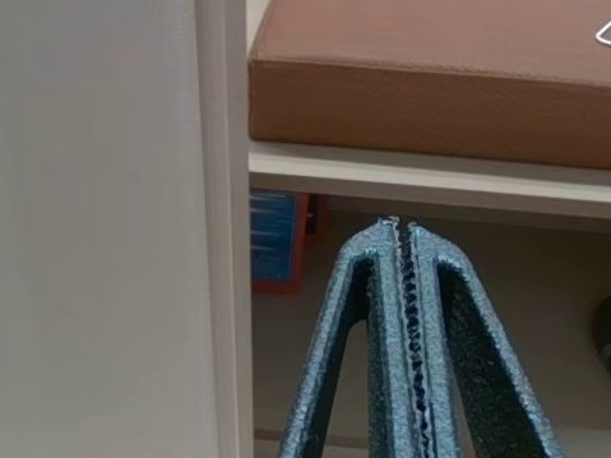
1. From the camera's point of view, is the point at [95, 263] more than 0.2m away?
yes
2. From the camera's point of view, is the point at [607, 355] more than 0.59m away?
yes
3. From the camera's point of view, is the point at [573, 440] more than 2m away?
no
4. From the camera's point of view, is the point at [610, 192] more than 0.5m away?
yes
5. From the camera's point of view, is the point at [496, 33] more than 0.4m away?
yes
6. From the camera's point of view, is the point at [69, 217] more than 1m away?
no
